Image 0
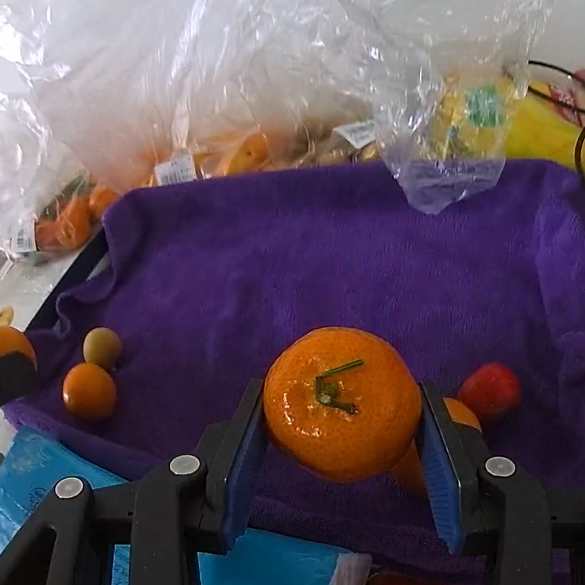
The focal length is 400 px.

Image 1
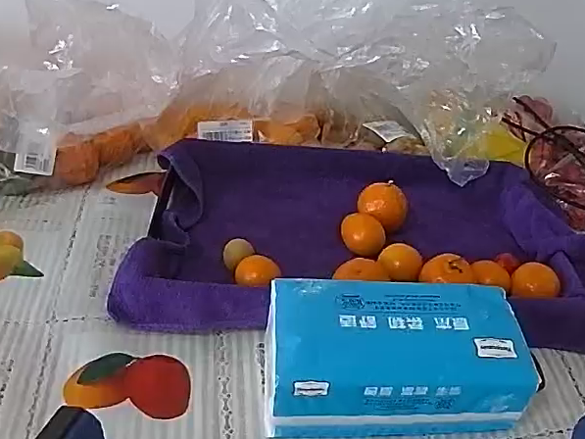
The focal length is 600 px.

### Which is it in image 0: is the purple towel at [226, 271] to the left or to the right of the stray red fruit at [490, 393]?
left

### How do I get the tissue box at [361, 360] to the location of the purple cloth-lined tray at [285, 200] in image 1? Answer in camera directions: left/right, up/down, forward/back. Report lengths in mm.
left: 60 / up: 104 / forward: 218

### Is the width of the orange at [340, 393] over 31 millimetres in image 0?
Yes

